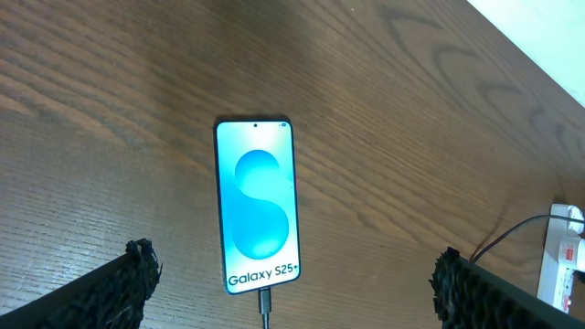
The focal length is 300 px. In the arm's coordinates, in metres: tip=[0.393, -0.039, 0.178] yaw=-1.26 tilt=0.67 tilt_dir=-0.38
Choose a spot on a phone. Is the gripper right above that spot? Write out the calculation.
Phone: at (254, 149)
Where the gripper would land: (197, 210)
Offset right in the image ≈ 0.048 m
Offset up in the image ≈ 0.055 m
Image right, in the arm's axes = (cos(yaw), sin(yaw)) = (cos(-1.26), sin(-1.26)) = (0.306, -0.952)
Image up, in the arm's axes = (-sin(yaw), cos(yaw)) = (0.952, 0.306)
Move = offset right × image right + offset up × image up = 0.048 × (0.306, -0.952) + 0.055 × (0.952, 0.306) = (0.067, -0.029) m
Goal = tip + move = (0.393, -0.039) + (0.067, -0.029) = (0.460, -0.068) m
Length of the move = √(0.067² + (-0.029)²) = 0.073 m
Lined up (within 0.02 m)? 0.073 ≥ 0.02, so no
